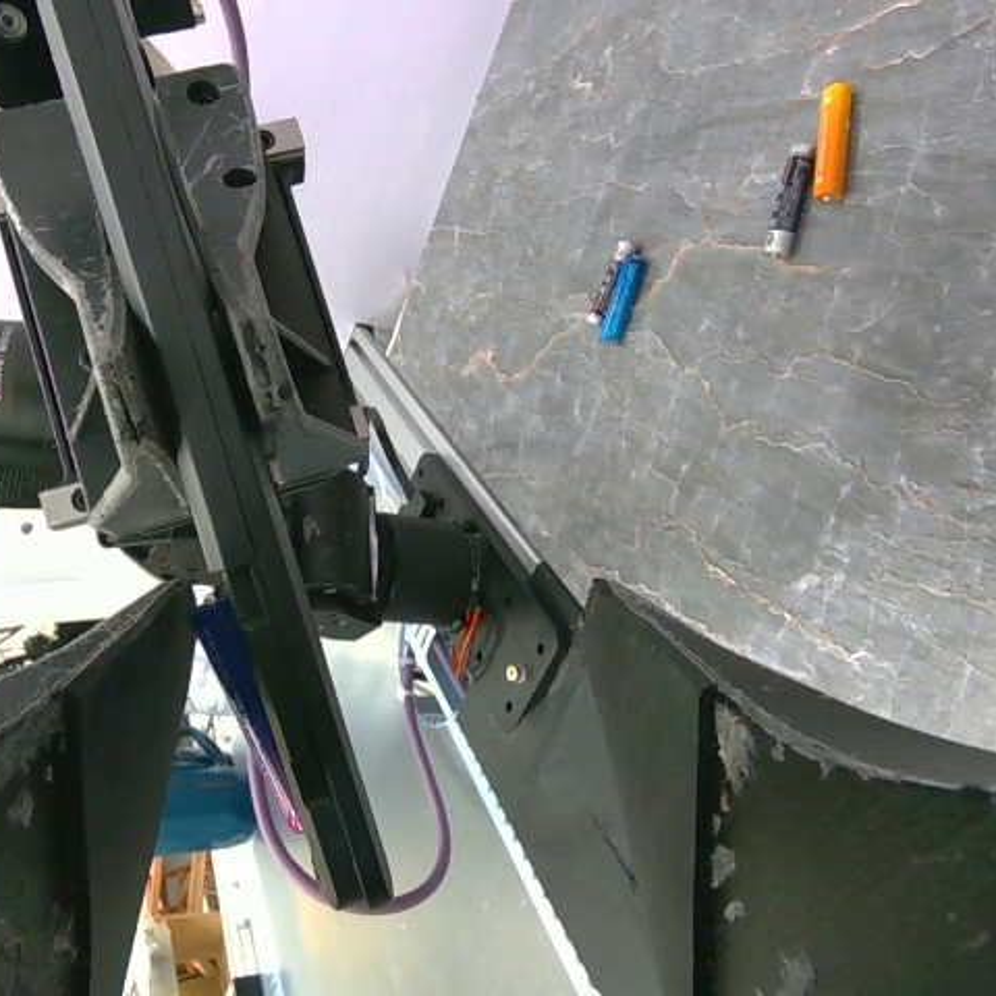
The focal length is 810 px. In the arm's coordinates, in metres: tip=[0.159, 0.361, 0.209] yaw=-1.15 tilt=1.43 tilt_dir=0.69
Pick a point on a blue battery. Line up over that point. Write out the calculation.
Blue battery: at (635, 268)
Spot straight below the gripper: (992, 671)
Error right in the picture ≈ -0.101 m
Error up in the picture ≈ 0.210 m
Picture right, in the arm's axes = (cos(yaw), sin(yaw)) = (cos(-1.15), sin(-1.15)) = (0.408, -0.913)
Picture up, in the arm's axes = (-sin(yaw), cos(yaw)) = (0.913, 0.408)
Move = error right × picture right + error up × picture up = -0.101 × (0.408, -0.913) + 0.210 × (0.913, 0.408) = (0.151, 0.178) m
New position = tip + move = (0.159, 0.361) + (0.151, 0.178) = (0.310, 0.539) m
Length of the move = √(0.151² + 0.178²) = 0.233 m
Lined up to begin with (within 0.02 m)? 0.233 ≥ 0.02, so no
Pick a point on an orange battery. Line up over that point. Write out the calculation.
Orange battery: at (833, 119)
Spot straight below the gripper: (992, 671)
Error right in the picture ≈ 0.007 m, ignoring height (the point only appears left of the landing spot because of the viewpoint)
Error up in the picture ≈ 0.203 m
Picture right, in the arm's axes = (cos(yaw), sin(yaw)) = (cos(-1.15), sin(-1.15)) = (0.408, -0.913)
Picture up, in the arm's axes = (-sin(yaw), cos(yaw)) = (0.913, 0.408)
Move = error right × picture right + error up × picture up = 0.007 × (0.408, -0.913) + 0.203 × (0.913, 0.408) = (0.188, 0.076) m
New position = tip + move = (0.159, 0.361) + (0.188, 0.076) = (0.347, 0.437) m
Length of the move = √(0.188² + 0.076²) = 0.203 m
Lined up to begin with (within 0.02 m)? 0.203 ≥ 0.02, so no
